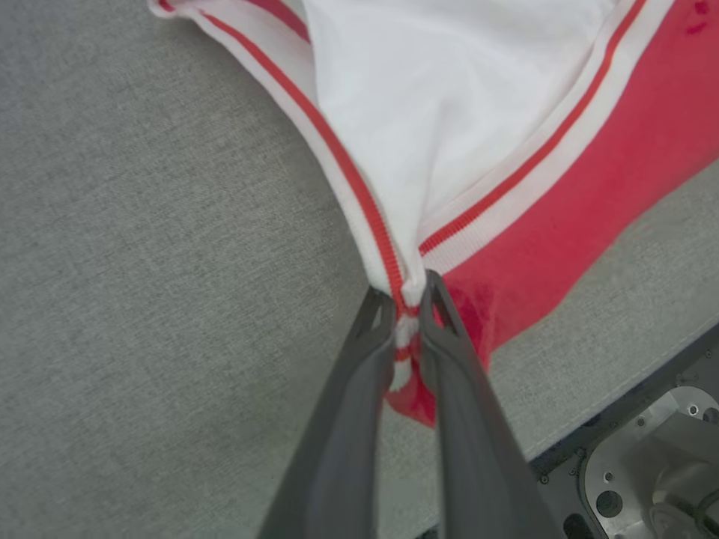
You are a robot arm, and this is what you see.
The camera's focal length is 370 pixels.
Where along the depth axis is the surface at <113, 141>, counting from the camera, in m?
approximately 0.141 meters
Check whether the distance from the camera to the surface at <77, 326> exceeds 0.06 meters. Return a boolean.
true
What's nearer the camera in this picture, the surface at <13, 467> or the surface at <435, 120>?
the surface at <435, 120>
Identify whichever of the surface at <435, 102> and the surface at <25, 77> lies farther from the camera.
the surface at <25, 77>
